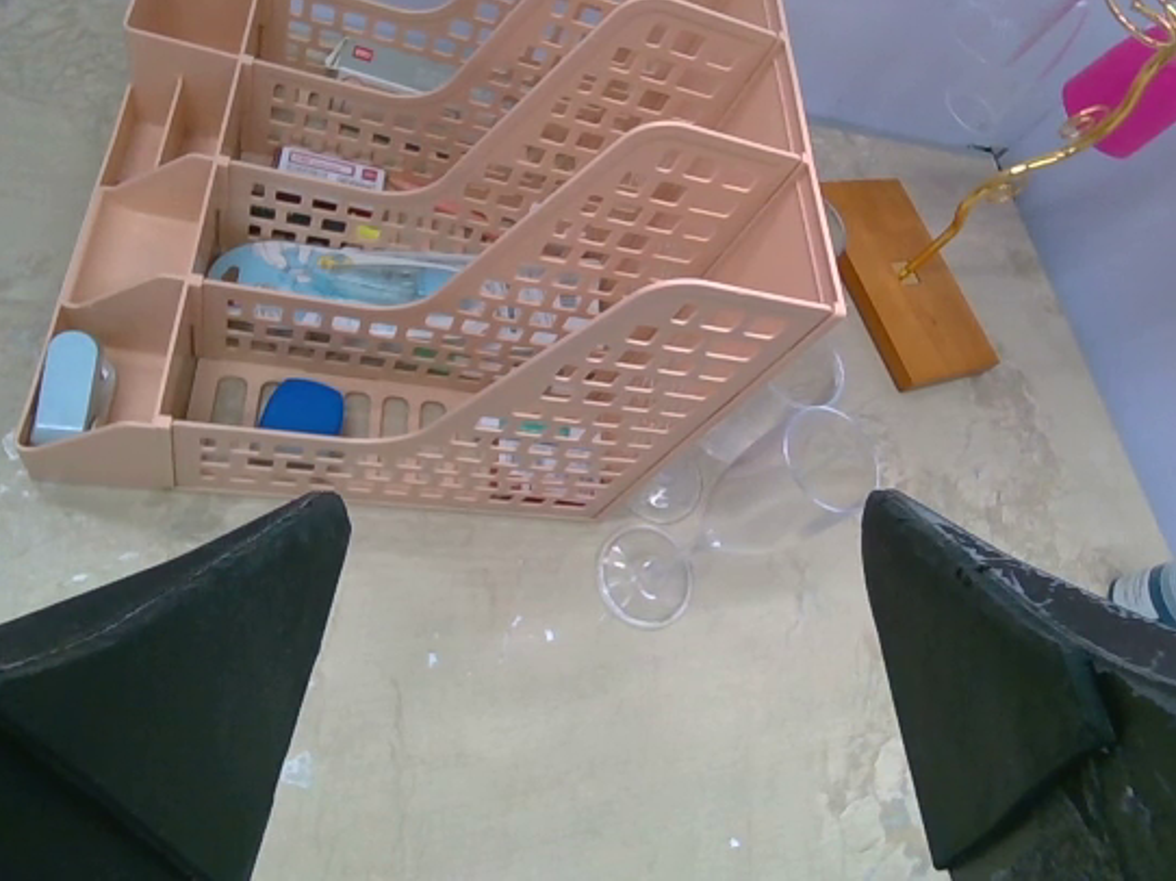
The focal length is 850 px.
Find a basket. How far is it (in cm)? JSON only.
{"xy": [621, 176], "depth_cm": 38.2}
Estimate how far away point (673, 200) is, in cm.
40.0
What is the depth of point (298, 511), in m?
0.13
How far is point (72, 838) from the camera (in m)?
0.08
